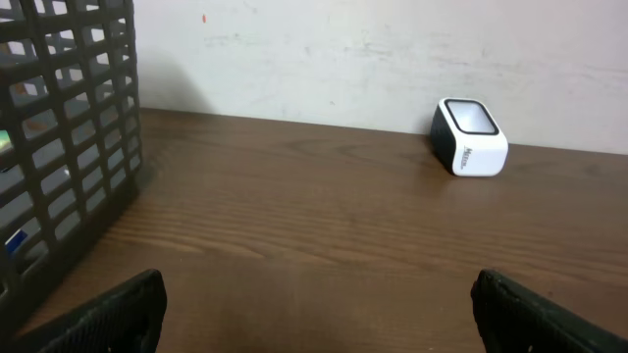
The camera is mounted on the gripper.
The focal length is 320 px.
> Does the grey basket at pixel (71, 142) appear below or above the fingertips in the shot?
above
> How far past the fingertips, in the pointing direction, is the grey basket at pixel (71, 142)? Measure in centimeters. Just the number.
15.7
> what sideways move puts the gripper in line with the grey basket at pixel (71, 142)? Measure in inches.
7.4 to the left
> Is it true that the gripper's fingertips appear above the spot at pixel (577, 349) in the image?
yes
